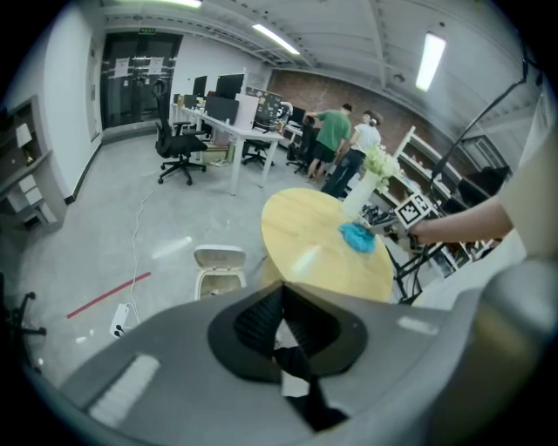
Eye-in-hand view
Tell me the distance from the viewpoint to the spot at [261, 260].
1.08 m

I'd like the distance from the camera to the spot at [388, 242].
2.07 m

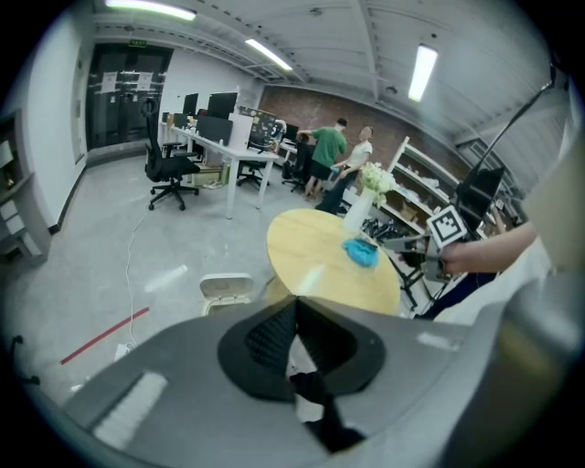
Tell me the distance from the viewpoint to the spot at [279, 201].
2.30 m

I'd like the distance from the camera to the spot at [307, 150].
2.44 m

